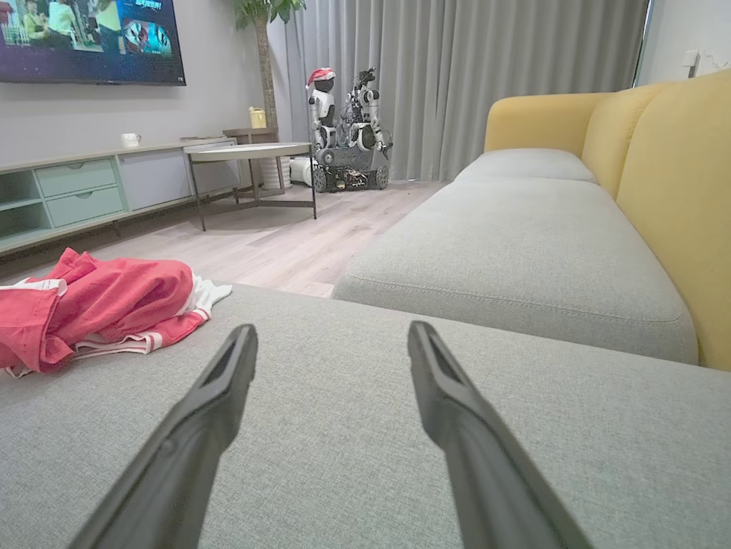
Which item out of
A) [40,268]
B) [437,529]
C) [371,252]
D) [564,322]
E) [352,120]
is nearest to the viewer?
[437,529]

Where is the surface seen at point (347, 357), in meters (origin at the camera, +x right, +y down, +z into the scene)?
(-0.018, 0.081, 0.363)

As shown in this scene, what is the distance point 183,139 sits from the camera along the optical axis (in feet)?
9.306

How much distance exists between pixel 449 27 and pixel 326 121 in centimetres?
129.3

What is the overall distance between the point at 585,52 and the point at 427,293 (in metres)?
3.410

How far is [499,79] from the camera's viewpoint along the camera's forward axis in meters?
3.391

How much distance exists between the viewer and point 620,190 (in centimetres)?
135.3

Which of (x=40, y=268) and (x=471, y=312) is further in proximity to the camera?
(x=40, y=268)

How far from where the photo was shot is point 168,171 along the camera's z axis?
238.6cm

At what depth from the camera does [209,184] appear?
104.12 inches

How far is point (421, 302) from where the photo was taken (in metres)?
0.638

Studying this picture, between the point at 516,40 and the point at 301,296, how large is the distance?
357.3 cm

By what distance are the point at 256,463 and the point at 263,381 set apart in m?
0.090

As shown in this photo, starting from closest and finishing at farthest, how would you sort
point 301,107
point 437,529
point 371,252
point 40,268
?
point 437,529 → point 371,252 → point 40,268 → point 301,107

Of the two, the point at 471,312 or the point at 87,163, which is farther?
the point at 87,163

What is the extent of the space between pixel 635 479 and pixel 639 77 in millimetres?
3483

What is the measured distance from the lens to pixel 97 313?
0.371 m

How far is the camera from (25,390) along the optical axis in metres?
0.326

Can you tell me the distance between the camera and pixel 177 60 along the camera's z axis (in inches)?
104.31

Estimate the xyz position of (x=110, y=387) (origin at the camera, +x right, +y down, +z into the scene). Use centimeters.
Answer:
(-24.1, 10.6, 32.3)

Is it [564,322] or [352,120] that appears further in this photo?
[352,120]

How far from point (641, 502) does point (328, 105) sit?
3.895 metres

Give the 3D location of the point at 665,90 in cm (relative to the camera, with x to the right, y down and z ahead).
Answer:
(92.9, -57.0, 126.6)
